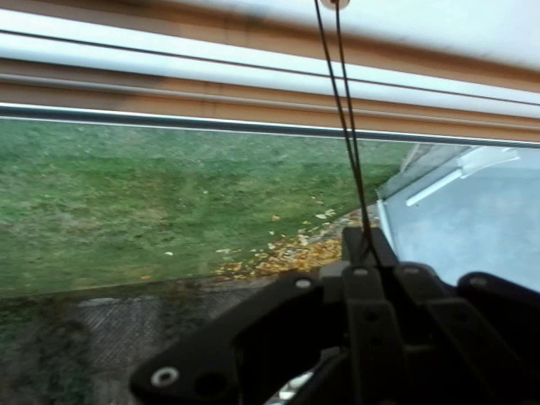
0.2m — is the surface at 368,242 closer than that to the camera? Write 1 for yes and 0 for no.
1
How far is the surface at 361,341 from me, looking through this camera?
0.088m.
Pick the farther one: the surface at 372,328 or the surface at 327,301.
The surface at 327,301.
